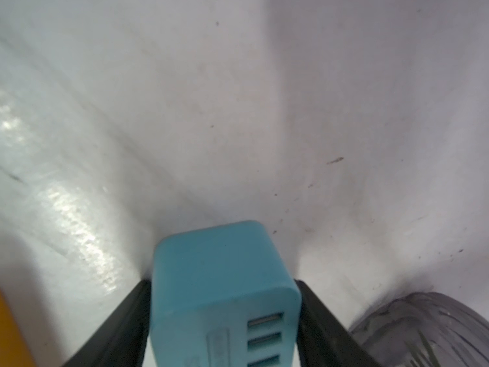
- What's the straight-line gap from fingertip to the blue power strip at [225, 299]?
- roughly 3.4 cm
